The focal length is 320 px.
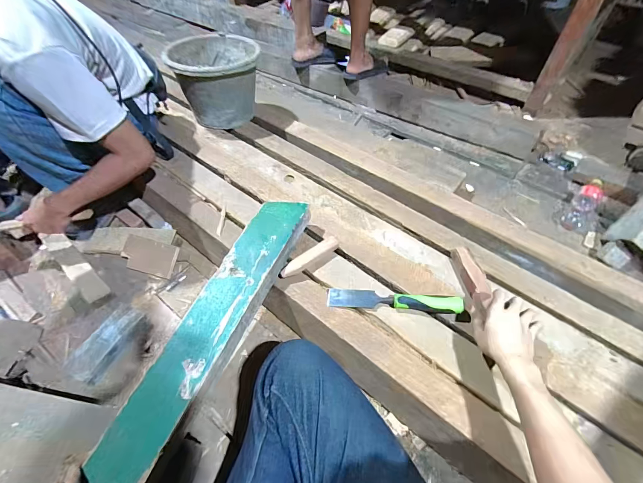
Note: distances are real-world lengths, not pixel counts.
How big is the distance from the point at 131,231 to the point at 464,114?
3.866 ft

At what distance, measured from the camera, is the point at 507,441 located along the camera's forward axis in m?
0.510

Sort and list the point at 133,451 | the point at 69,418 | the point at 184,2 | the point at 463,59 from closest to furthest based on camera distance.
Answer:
the point at 133,451 < the point at 69,418 < the point at 463,59 < the point at 184,2

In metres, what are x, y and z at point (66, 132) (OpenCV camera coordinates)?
(-0.512, -0.218, 0.640)

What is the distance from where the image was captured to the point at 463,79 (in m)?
1.446

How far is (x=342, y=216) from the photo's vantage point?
80.8 centimetres

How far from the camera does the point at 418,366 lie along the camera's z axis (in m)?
0.572

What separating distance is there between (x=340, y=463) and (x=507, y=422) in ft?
0.960

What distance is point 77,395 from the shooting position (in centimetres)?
65.0

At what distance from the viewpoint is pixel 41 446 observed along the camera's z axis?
54.1 centimetres

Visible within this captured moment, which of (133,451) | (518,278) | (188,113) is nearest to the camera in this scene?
(133,451)

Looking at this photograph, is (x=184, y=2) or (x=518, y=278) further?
(x=184, y=2)

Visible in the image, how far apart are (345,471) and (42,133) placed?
0.824 meters

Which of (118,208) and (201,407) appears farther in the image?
(118,208)

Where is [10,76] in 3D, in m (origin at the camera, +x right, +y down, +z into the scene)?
(-0.526, -0.278, 0.539)

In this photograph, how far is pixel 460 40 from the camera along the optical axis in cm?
169.0

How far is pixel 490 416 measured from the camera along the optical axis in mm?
535

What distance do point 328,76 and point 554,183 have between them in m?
1.010

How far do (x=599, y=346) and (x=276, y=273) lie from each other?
2.066ft

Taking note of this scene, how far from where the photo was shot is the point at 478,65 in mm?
1478

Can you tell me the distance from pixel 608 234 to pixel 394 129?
79.1 cm

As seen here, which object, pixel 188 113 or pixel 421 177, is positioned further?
pixel 188 113

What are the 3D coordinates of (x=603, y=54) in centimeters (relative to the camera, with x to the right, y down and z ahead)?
(159.5, -105.2, 180.1)
